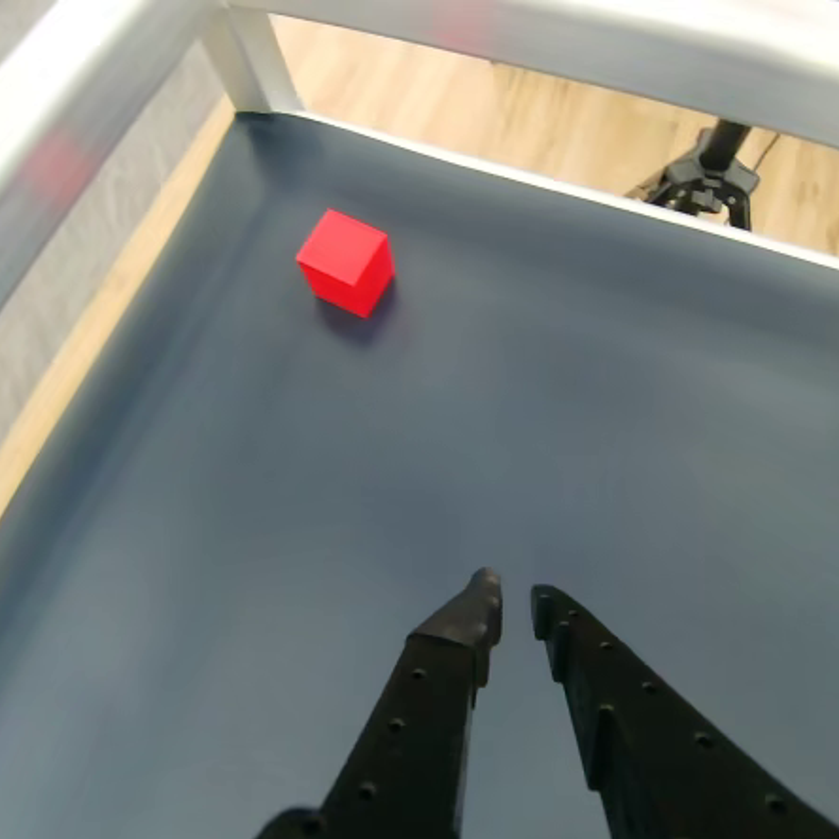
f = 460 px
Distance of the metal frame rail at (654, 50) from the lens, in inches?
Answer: 6.3
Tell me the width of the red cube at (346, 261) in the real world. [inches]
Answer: 1.6
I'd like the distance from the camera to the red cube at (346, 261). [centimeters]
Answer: 20.3
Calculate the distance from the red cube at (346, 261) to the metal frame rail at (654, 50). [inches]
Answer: 5.3
